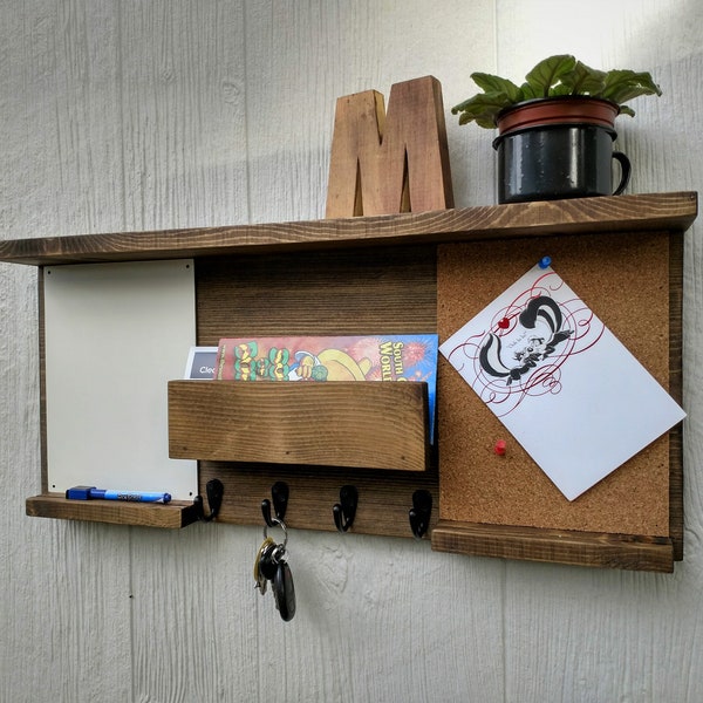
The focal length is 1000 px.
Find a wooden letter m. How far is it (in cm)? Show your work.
Pixel: (390, 152)
Opposite edges: (353, 216), (430, 76)
Span in pixels = sqrt((430 - 353)^2 + (216 - 76)^2) = 160 px
Real span ≈ 14.8 cm
Distance = focal length * real span / span in pixels = 1000 * 14.8 / 160 = 92.5 cm
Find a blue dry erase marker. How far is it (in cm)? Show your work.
Pixel: (115, 495)
Opposite edges: (66, 492), (170, 498)
Span in pixels = sqrt((170 - 66)^2 + (498 - 492)^2) = 104 px
Real span ≈ 10.9 cm
Distance = focal length * real span / span in pixels = 1000 * 10.9 / 104 = 104.8 cm
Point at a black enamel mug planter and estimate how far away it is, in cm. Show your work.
Pixel: (558, 150)
Opposite edges: (498, 156), (623, 154)
Span in pixels = sqrt((623 - 498)^2 + (156 - 154)^2) = 125 px
Real span ≈ 10.5 cm
Distance = focal length * real span / span in pixels = 1000 * 10.5 / 125 = 84.0 cm
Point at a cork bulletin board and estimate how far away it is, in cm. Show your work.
Pixel: (477, 429)
Opposite edges: (536, 527), (582, 234)
Span in pixels = sqrt((582 - 536)^2 + (527 - 234)^2) = 297 px
Real span ≈ 26.8 cm
Distance = focal length * real span / span in pixels = 1000 * 26.8 / 297 = 90.2 cm
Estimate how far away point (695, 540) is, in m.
0.89
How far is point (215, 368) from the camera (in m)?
1.01
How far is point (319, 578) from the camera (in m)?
1.01
